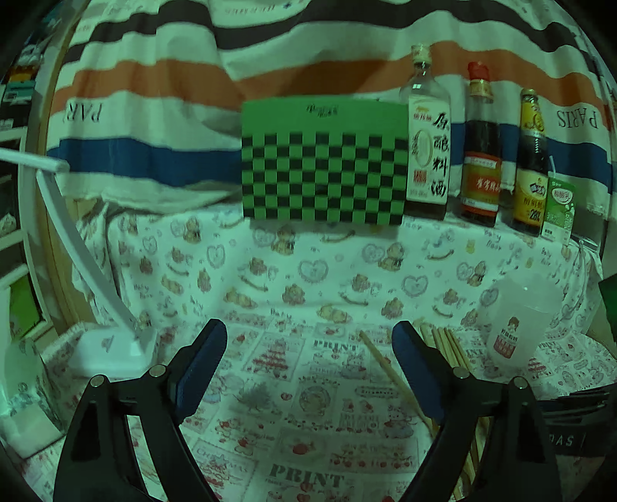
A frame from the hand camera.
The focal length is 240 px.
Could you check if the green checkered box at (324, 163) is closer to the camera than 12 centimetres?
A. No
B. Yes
A
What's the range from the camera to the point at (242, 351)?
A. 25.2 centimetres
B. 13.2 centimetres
A
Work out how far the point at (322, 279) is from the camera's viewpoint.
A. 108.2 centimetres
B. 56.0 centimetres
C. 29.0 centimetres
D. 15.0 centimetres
C
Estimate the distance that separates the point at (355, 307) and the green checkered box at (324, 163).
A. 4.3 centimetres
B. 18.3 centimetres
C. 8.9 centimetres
B
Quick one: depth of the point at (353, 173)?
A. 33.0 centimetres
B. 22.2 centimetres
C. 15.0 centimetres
B
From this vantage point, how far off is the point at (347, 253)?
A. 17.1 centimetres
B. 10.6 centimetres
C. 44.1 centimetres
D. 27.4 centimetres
D
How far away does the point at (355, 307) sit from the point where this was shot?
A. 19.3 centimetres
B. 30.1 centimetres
B
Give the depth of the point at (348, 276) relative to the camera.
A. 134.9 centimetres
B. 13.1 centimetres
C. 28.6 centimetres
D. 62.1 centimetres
C
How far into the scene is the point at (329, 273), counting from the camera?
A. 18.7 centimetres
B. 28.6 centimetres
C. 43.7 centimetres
B
